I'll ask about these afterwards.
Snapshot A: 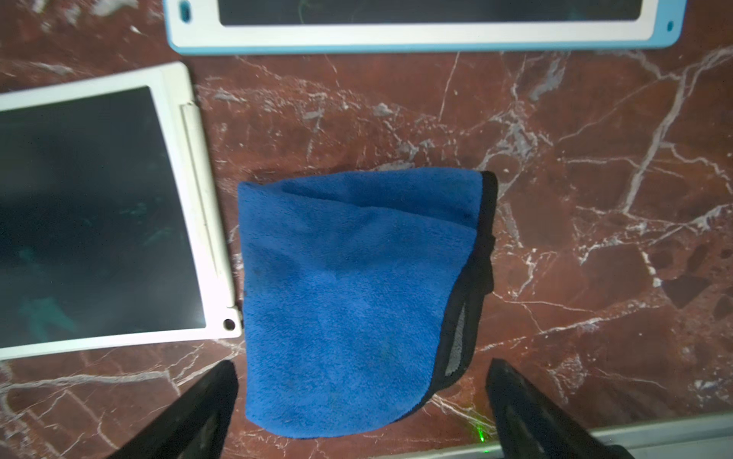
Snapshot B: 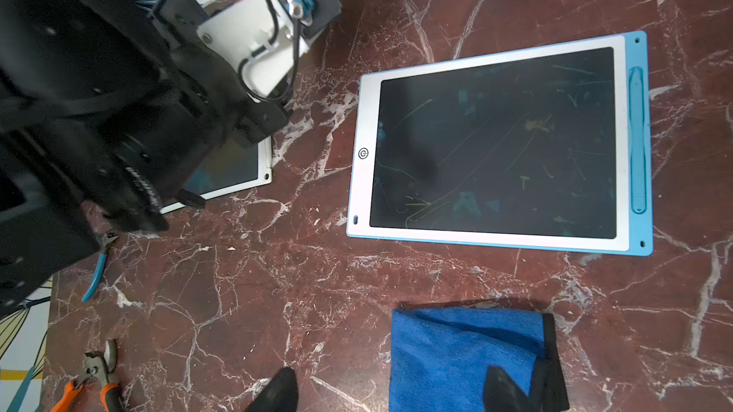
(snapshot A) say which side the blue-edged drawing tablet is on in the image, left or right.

Left.

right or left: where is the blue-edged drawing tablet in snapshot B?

Right.

